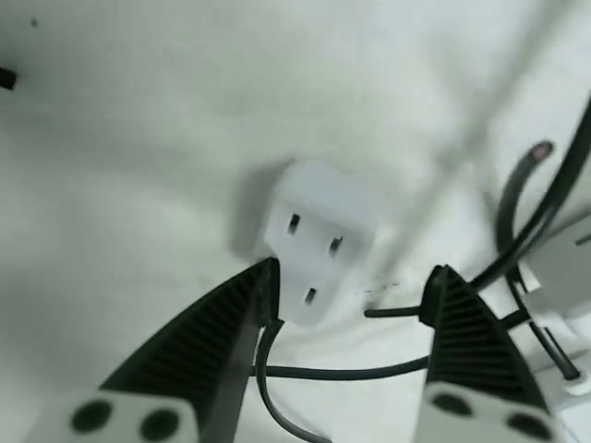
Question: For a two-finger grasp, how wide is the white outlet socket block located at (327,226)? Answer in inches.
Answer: Close to 1.7 inches.

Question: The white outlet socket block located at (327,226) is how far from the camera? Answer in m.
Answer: Estimated at 0.131 metres.

